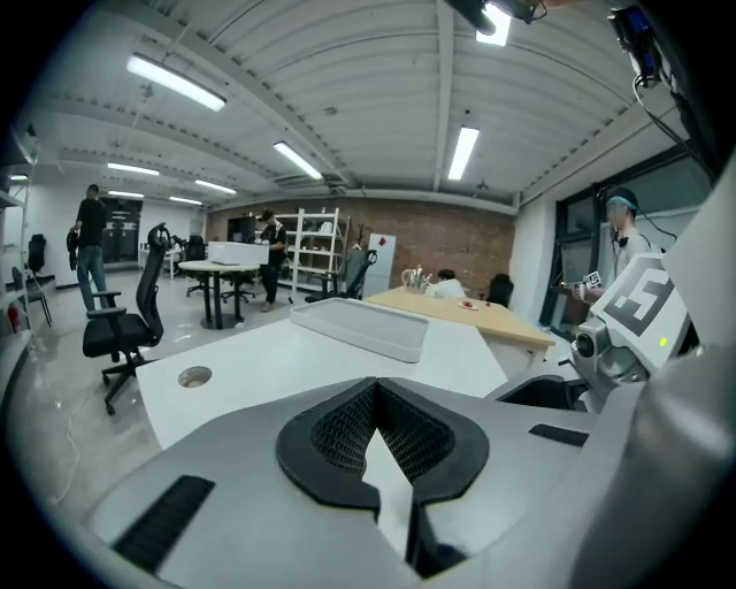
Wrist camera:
> Estimate the camera's range to the grey rectangular tray at (362,328). Tell me briefly.
It's 0.50 m away.
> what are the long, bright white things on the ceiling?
they're ceiling lights.
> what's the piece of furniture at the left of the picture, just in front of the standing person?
a black office chair
> Which one is less deep in the scene, pixel (522,192) or pixel (507,316)? Tell me briefly.
Pixel (507,316).
> please estimate depth for pixel (328,249)
Tell me briefly.
Roughly 4.11 m from the viewpoint.
> the depth at pixel (495,226)? Tell me briefly.
Maybe 3.25 m.
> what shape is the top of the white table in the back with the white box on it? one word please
round
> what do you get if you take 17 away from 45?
45 minus 17 is 28.
